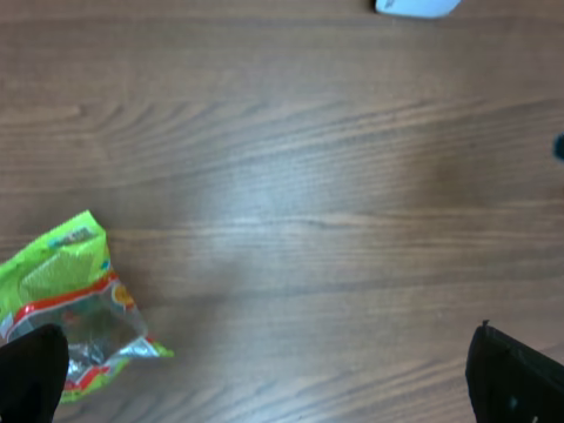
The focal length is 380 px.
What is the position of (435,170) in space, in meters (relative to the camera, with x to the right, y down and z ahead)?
(0.169, -0.045, 0.430)

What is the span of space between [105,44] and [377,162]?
303mm

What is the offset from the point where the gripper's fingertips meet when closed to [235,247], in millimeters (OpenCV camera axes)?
(-41, 2, 286)

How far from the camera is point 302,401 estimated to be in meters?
0.388

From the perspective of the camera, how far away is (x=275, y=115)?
0.396 metres

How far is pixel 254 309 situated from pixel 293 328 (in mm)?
45

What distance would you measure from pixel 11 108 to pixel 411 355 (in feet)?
1.552

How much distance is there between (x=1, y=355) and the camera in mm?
73

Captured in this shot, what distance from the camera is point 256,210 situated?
15.26 inches

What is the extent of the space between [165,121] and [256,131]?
0.302 ft

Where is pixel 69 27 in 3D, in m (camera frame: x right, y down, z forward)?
(-0.207, -0.180, 0.359)

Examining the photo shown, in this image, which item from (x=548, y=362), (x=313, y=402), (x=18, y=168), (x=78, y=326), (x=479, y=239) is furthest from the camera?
(x=479, y=239)

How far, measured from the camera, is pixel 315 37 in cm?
41.0

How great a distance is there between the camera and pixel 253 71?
15.51 inches

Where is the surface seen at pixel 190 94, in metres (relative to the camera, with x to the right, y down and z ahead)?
(-0.092, -0.118, 0.380)

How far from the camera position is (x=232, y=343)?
1.234 ft

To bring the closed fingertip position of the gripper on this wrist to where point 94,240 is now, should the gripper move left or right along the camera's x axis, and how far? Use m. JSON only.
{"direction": "left", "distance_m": 0.152}

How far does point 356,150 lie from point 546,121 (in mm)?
241

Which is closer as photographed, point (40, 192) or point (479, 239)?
point (40, 192)

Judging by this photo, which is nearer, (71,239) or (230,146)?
(71,239)

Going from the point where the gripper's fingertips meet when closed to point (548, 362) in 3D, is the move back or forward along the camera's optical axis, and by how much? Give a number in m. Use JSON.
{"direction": "back", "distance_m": 0.021}

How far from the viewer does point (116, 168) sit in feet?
1.187

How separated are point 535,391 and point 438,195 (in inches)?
15.12

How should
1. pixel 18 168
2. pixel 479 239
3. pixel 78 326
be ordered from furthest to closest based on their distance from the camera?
pixel 479 239 > pixel 18 168 > pixel 78 326

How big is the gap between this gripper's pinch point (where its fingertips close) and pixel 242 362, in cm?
30.7

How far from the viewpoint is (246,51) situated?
1.291 ft

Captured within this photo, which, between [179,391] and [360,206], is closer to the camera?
[179,391]
